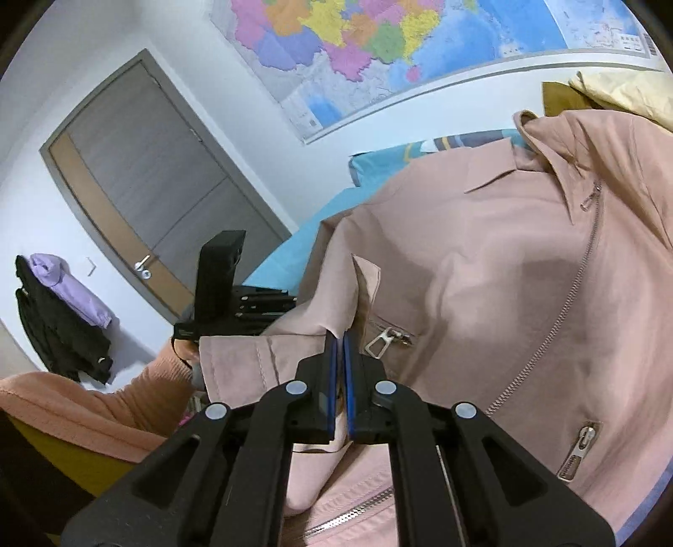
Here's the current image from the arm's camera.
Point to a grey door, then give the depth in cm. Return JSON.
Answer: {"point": [160, 185], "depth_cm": 120}
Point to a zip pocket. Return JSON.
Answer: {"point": [388, 336]}
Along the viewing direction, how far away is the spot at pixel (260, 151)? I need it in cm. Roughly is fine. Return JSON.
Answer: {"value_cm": 112}
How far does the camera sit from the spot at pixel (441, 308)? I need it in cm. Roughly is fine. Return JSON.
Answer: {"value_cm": 21}
